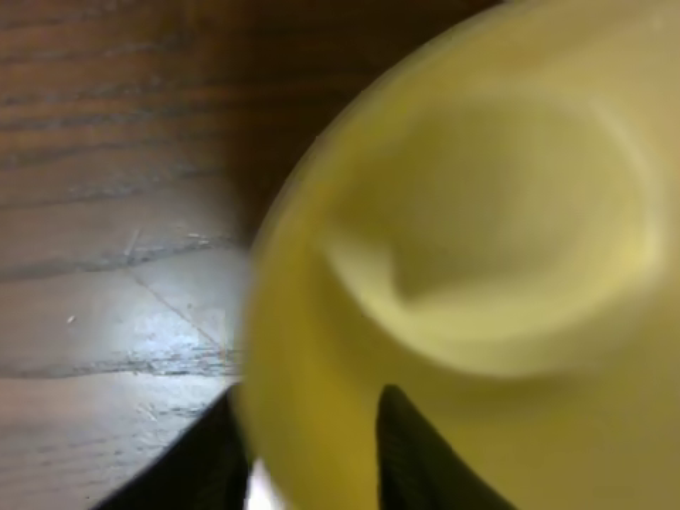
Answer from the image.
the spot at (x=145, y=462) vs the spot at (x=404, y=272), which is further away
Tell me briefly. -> My answer is the spot at (x=145, y=462).
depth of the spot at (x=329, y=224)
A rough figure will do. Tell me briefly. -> Depth: 106 millimetres.
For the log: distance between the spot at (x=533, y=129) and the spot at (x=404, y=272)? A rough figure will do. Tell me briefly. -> approx 42 millimetres
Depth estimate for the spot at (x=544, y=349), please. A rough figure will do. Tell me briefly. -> The spot at (x=544, y=349) sits about 120 millimetres away.
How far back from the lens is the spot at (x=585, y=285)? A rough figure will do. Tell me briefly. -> It's about 115 millimetres away.
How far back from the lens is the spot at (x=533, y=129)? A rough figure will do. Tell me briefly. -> It's 101 millimetres away.
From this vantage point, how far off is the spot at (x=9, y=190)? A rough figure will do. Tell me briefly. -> Approximately 102 millimetres.
